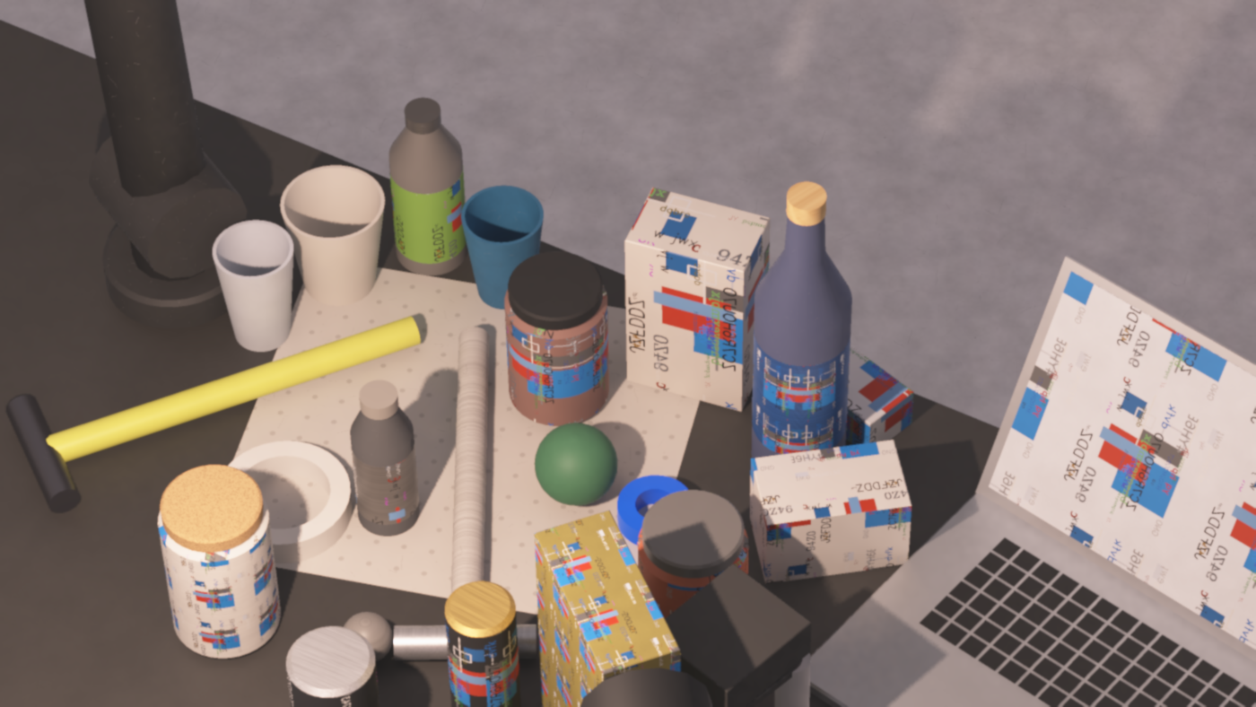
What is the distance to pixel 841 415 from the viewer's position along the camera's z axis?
124.79 inches

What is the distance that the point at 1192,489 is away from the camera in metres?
3.073

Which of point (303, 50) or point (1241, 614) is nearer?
point (1241, 614)

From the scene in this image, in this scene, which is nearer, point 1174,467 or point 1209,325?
point 1174,467

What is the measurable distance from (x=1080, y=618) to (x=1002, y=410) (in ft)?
4.399

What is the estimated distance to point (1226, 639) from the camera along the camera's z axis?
308.4cm

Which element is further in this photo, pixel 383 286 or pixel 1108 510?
pixel 383 286

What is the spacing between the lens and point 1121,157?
15.406ft

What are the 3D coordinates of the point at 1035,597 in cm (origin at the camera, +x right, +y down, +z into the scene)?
(31.9, 19.1, 311.8)

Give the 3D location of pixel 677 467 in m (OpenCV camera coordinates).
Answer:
(0.040, 0.093, 3.226)

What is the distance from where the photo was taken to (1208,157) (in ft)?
15.401

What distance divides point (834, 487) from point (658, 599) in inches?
6.75

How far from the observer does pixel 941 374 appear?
176.06 inches

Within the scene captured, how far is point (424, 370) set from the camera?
10.821 feet

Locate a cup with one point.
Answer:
(257, 282)

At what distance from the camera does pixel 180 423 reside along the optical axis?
10.705 feet

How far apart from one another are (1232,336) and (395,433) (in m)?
1.649

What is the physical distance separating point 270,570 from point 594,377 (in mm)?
330
